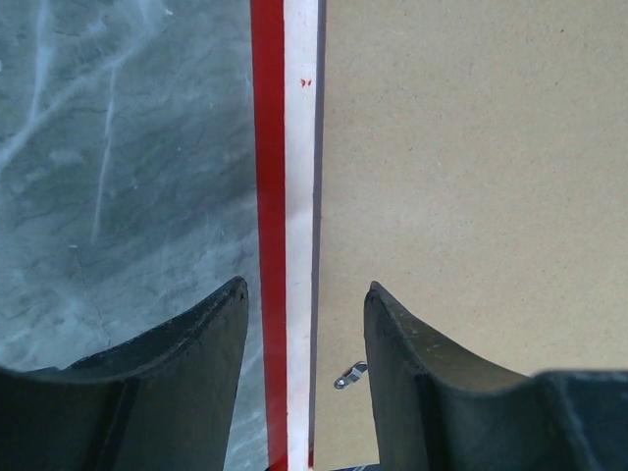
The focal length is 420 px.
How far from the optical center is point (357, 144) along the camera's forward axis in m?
0.20

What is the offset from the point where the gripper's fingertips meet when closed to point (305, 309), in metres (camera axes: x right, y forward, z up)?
(-0.002, 0.088, -0.023)

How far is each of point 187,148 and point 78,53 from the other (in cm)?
4.6

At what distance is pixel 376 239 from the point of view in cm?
23.2

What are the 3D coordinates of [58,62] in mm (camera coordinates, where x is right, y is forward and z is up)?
(-74, 124, 51)

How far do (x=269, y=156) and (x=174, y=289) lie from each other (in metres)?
0.07

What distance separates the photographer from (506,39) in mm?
211

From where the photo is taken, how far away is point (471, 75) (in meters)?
0.21

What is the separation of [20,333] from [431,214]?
0.646 ft

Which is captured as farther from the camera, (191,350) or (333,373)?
(333,373)

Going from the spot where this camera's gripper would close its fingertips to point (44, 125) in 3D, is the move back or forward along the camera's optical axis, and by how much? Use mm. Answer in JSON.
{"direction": "back", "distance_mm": 22}

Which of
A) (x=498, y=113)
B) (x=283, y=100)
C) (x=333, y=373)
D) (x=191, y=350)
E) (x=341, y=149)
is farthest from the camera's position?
(x=333, y=373)

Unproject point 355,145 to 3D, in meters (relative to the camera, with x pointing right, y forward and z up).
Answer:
(0.020, 0.204, 0.043)

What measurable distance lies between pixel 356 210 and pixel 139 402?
0.557ft

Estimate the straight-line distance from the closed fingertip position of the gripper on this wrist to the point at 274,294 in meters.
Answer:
0.07

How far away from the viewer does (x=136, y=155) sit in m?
0.15

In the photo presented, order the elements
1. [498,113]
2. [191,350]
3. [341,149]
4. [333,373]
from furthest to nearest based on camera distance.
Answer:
[333,373] → [498,113] → [341,149] → [191,350]

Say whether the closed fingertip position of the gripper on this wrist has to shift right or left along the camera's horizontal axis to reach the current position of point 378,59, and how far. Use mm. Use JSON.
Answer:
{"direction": "right", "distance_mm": 31}

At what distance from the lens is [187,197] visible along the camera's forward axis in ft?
0.55

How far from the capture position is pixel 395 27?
0.18 m

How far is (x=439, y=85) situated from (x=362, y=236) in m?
0.09

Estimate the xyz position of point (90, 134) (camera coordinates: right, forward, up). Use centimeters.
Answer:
(-7.2, 13.7, 3.2)

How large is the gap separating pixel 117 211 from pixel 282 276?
0.294 feet

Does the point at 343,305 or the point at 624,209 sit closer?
the point at 343,305

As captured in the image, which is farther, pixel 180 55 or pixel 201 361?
pixel 180 55

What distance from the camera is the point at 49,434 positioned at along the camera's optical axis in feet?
0.15

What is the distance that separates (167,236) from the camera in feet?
0.55
